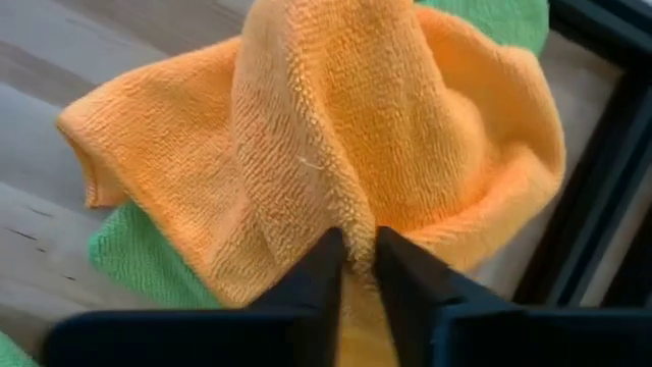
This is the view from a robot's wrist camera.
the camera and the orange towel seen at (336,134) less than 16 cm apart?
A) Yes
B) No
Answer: A
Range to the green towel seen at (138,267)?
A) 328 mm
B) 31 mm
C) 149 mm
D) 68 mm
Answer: C
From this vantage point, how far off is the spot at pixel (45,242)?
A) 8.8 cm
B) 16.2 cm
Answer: B
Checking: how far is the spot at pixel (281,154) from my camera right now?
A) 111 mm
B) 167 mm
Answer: A
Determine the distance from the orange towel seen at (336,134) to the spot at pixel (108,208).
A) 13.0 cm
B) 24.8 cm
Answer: A
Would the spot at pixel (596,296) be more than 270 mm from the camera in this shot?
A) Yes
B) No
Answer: B
